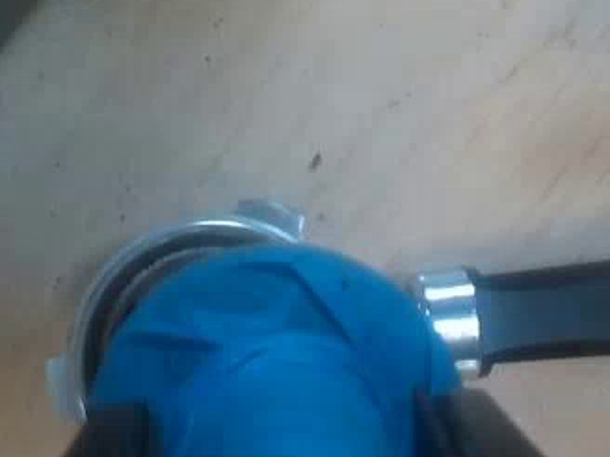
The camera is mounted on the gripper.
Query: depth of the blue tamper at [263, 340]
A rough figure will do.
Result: approximately 13 cm
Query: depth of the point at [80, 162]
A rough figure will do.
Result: approximately 27 cm
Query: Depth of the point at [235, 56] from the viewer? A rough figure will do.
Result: approximately 28 cm
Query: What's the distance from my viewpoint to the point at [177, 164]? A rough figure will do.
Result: approximately 27 cm
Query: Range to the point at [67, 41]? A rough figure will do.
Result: approximately 27 cm
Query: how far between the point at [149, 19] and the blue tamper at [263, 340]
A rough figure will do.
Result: approximately 16 cm
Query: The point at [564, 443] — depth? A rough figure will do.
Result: approximately 28 cm
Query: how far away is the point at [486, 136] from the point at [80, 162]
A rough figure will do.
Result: approximately 10 cm
